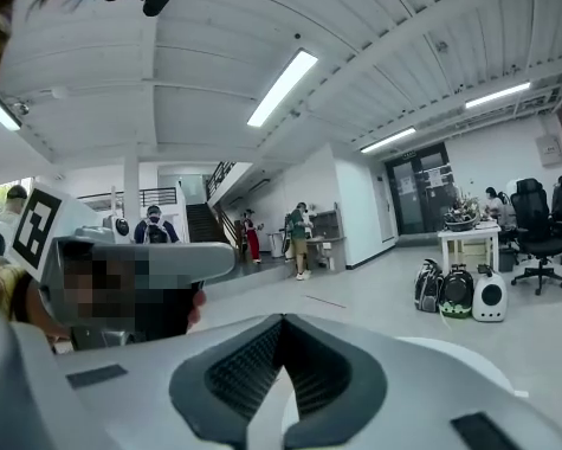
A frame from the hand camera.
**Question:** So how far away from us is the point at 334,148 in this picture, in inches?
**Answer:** I'd say 142.1 inches.

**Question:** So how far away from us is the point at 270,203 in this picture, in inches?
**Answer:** I'd say 210.2 inches.

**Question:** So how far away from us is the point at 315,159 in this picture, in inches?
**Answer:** I'd say 155.5 inches.

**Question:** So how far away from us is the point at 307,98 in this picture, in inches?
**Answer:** I'd say 88.2 inches.

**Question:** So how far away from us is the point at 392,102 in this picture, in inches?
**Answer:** I'd say 94.1 inches.

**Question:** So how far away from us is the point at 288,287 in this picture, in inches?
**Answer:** I'd say 123.9 inches.

